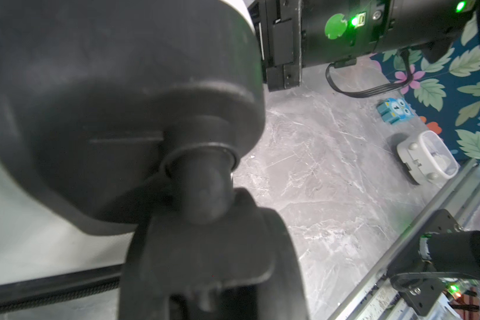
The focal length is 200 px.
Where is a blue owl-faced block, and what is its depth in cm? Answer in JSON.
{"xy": [395, 113], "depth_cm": 41.3}
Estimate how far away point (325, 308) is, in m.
0.262
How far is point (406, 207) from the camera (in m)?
0.355
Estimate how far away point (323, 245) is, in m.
0.292
